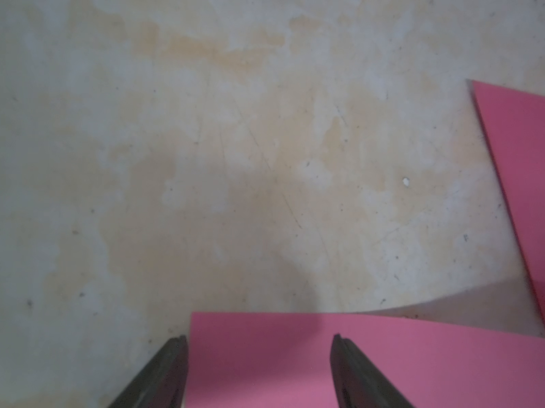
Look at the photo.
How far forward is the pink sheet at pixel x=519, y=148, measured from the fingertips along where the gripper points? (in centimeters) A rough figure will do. About 6cm.
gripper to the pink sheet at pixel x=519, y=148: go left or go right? Right.
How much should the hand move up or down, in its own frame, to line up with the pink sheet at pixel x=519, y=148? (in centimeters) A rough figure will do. 6cm up.
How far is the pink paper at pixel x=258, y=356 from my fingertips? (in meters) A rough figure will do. About 0.01m.
